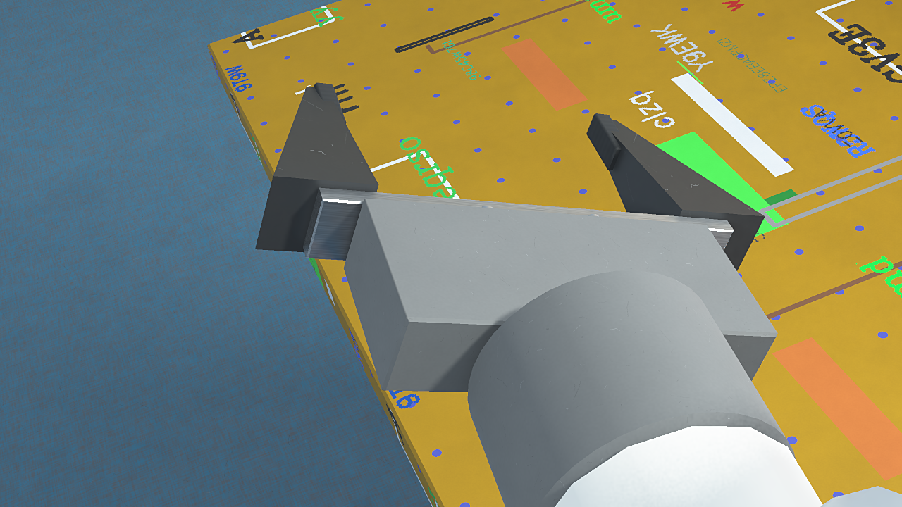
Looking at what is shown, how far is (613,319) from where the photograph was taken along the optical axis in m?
0.316

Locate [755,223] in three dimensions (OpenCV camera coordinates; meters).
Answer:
(0.095, -0.009, 0.417)

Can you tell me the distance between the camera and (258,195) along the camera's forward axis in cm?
241.9

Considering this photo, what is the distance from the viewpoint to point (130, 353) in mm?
2138

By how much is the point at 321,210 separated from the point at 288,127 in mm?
662

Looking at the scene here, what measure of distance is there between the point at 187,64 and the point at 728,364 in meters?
2.631

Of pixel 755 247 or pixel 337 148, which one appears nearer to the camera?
pixel 337 148

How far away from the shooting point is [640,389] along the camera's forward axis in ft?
0.979

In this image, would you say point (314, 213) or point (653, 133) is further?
point (653, 133)

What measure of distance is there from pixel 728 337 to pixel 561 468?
0.086 meters

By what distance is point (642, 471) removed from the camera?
0.284 meters

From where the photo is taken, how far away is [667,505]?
0.276 metres

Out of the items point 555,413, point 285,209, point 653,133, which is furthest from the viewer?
point 653,133

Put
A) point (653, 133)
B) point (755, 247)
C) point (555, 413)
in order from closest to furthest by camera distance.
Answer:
point (555, 413) < point (755, 247) < point (653, 133)

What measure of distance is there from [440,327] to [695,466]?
77 millimetres

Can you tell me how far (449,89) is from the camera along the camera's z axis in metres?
1.017

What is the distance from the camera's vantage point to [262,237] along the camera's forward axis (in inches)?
14.57

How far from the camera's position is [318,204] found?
14.29 inches

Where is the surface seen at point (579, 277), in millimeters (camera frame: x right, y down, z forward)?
(35, 6, 361)

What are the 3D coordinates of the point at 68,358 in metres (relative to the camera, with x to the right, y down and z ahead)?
(-0.618, 0.170, 2.152)

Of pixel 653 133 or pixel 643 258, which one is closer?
pixel 643 258

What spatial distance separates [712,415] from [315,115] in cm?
16.5

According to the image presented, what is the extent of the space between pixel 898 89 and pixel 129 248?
66.26 inches
